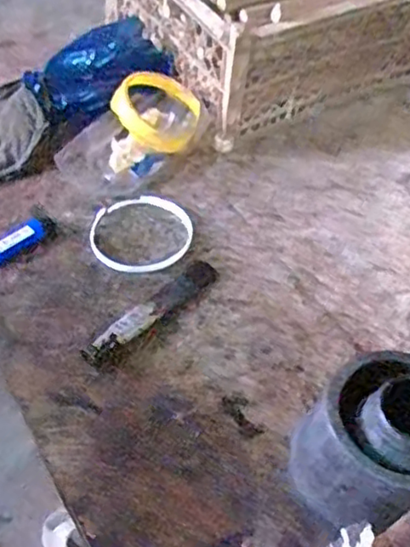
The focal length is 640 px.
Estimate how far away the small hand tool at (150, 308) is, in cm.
58.3
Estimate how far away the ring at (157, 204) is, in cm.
64.8
